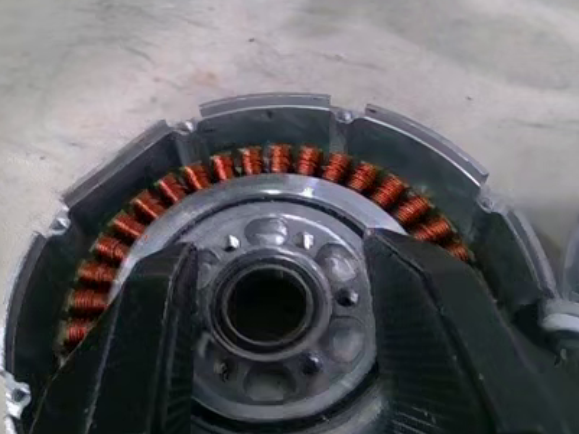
Quick one: depth of the spot at pixel column 185, row 238? Round it. Spell it out.
=> Four inches.
Which one is farther, camera-wise: the spot at pixel column 282, row 98 or the spot at pixel column 184, row 385?
=> The spot at pixel column 282, row 98.
What's the distance from my viewpoint to the spot at pixel column 366, row 77? Round it. Spell it out.
=> Six inches.
What depth would a depth sensor at the camera report for the spot at pixel column 553, row 319? Round it. Spell it out.
=> Three inches.
Find the depth of the spot at pixel column 166, row 343. Round it. Spell it out.
=> Three inches.
